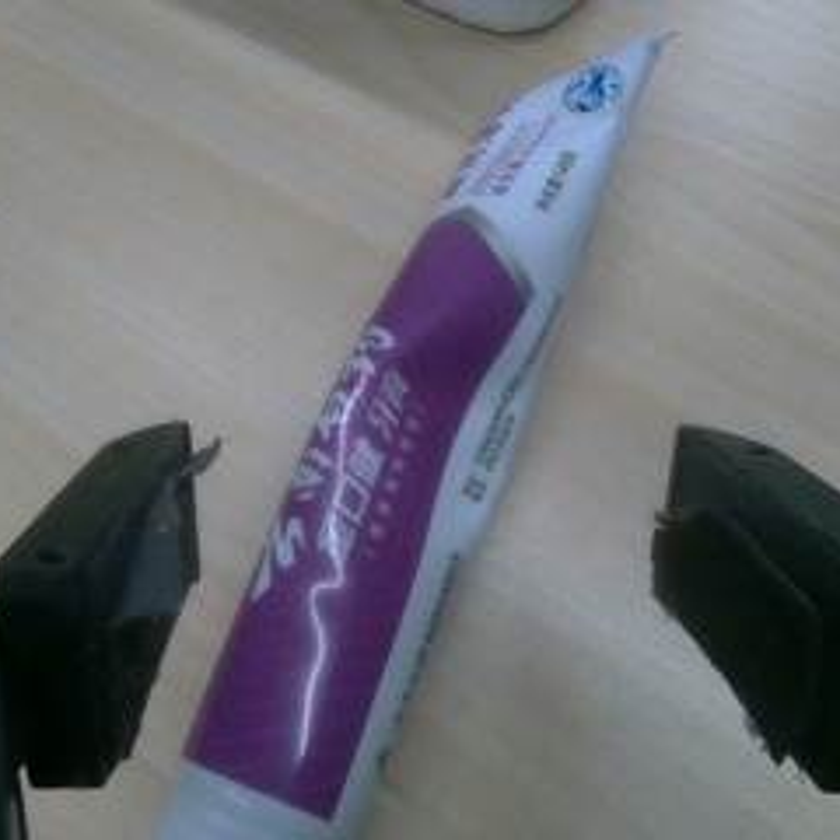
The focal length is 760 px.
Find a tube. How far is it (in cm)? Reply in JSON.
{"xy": [414, 488], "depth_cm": 13.2}
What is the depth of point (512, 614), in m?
0.15
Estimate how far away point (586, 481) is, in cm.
15.6
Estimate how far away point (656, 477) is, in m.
0.16
